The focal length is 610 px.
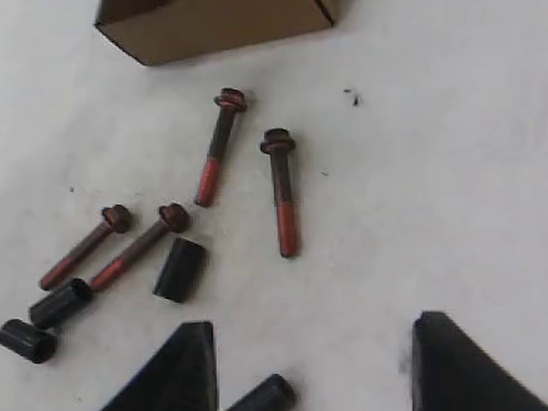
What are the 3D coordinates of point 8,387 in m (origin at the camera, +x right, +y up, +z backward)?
(-0.165, -0.113, -0.398)

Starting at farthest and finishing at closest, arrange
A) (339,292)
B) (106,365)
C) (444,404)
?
(106,365) > (339,292) > (444,404)

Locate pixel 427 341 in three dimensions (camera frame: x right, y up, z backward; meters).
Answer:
(0.025, -0.022, -0.101)

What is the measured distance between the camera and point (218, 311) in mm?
343

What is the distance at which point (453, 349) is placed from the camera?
9.8cm

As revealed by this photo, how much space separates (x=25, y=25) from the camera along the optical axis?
0.524 metres

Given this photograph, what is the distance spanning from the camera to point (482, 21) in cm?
32.4

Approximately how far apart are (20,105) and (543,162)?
1.282 feet

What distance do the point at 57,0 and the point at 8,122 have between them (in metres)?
0.112

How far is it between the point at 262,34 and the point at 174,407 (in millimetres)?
326

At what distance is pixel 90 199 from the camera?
1.379 feet

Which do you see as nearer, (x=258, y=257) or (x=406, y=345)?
(x=406, y=345)

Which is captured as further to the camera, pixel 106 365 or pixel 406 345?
pixel 106 365

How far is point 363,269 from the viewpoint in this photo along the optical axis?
311 mm

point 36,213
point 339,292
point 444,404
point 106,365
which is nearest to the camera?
point 444,404

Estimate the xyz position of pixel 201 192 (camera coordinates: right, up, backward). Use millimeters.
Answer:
(-44, 8, -369)

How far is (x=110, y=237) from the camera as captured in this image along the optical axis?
40.1 cm

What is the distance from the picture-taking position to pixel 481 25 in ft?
1.062

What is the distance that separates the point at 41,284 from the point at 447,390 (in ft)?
1.190

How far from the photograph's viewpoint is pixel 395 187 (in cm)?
31.7

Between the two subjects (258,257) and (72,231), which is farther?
(72,231)

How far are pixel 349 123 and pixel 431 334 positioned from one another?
248 mm

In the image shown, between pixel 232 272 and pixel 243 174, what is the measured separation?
59mm
